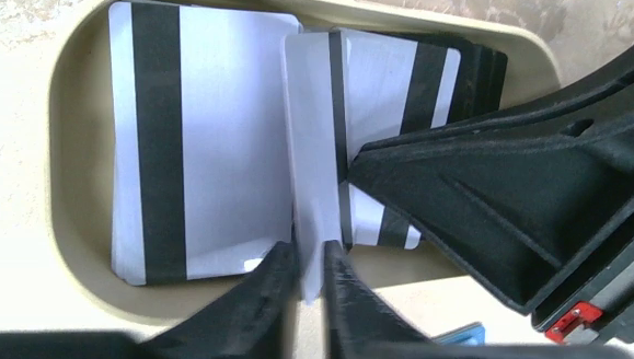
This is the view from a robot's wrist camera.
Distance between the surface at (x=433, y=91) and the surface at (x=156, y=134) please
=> 4.2 in.
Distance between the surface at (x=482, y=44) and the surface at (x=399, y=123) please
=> 1.9 in.
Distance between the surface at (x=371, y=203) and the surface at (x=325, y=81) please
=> 2.3 in.
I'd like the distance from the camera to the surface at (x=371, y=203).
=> 7.7 in.
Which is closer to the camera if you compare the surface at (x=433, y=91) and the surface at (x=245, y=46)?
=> The surface at (x=245, y=46).
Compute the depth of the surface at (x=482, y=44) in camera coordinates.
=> 7.4 in.
